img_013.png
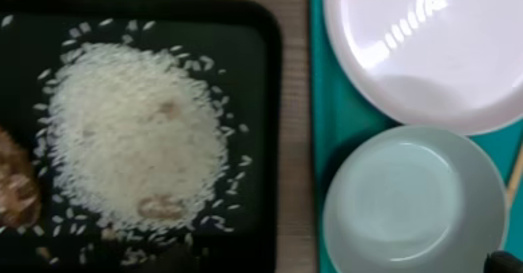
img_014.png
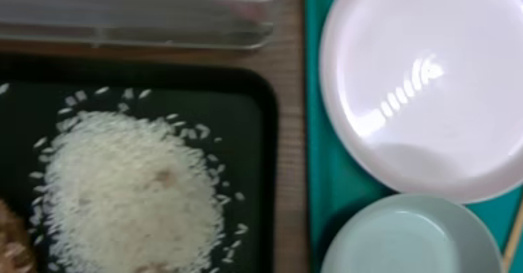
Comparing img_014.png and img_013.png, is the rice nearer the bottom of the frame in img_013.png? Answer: no
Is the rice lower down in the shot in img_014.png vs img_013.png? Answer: yes
